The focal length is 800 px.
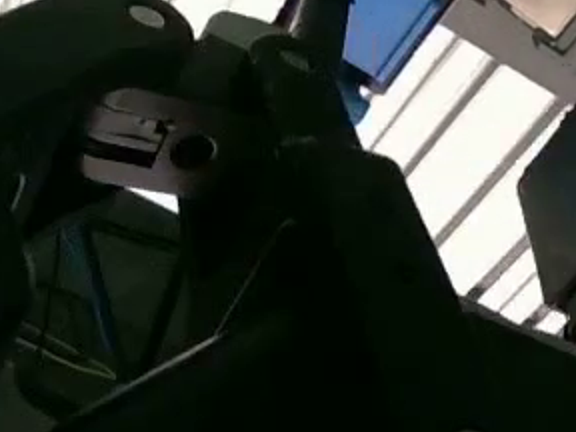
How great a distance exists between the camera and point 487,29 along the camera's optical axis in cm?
33.8

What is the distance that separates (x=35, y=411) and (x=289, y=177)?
37 mm

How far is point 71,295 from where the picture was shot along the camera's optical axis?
1.55m

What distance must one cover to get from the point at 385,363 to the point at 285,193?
29 mm

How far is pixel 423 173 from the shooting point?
1.318 feet

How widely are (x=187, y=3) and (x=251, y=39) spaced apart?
0.26 meters

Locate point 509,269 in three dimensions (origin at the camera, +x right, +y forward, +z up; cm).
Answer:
(12.2, 43.3, -2.9)

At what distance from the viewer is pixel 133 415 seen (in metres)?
0.07

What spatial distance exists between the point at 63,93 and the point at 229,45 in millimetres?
31

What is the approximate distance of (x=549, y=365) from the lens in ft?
0.29

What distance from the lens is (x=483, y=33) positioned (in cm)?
33.9

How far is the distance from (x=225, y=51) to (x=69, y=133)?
25mm

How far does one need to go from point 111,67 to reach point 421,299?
47 mm

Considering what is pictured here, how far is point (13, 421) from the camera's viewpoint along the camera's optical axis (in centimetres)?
7.2

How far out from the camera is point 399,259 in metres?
0.09

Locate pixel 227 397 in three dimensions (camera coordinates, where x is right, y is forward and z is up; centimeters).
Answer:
(-0.5, 7.4, -1.6)

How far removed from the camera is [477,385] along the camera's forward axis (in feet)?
0.24

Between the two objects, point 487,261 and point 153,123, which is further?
point 487,261

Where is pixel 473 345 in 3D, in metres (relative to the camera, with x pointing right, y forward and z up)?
(0.018, 0.078, -0.013)
